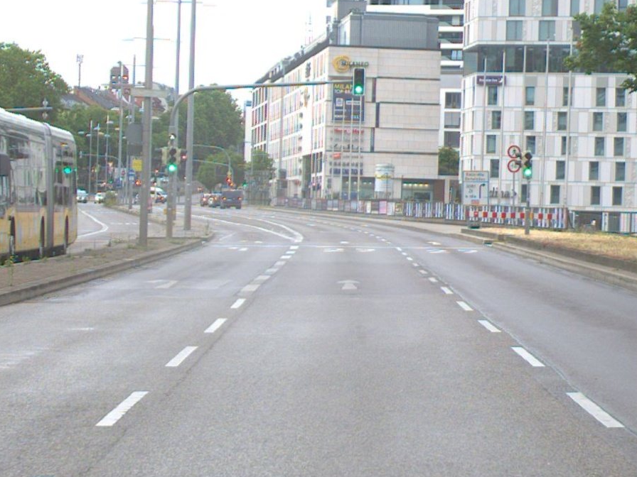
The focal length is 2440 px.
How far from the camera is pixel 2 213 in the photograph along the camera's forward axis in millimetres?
50175

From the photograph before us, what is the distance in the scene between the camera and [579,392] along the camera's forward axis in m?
20.2

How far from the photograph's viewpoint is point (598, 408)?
18.6 m

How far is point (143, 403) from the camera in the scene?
18936 millimetres

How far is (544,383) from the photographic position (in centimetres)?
2114

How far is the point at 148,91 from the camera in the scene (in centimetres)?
6715

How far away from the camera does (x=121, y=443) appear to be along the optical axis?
15.7 metres

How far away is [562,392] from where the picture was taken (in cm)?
2028
